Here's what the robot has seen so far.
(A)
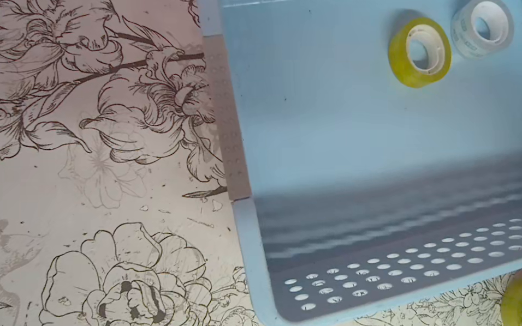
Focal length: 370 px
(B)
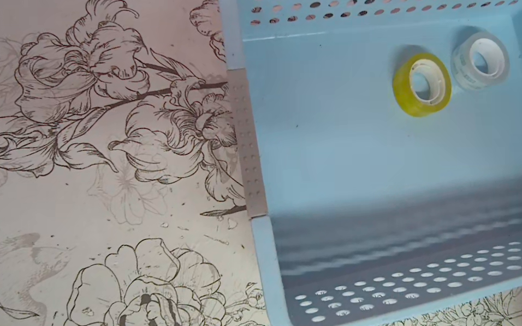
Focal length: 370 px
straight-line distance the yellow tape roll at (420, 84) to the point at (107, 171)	25.8 cm
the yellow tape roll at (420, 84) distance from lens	30.4 cm
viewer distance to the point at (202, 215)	27.9 cm
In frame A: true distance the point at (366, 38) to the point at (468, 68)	9.1 cm
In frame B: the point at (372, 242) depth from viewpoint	28.3 cm
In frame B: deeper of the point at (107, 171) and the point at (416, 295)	The point at (107, 171)
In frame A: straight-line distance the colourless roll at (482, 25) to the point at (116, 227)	32.1 cm
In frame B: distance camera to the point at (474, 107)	30.6 cm
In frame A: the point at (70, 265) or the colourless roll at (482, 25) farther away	The colourless roll at (482, 25)
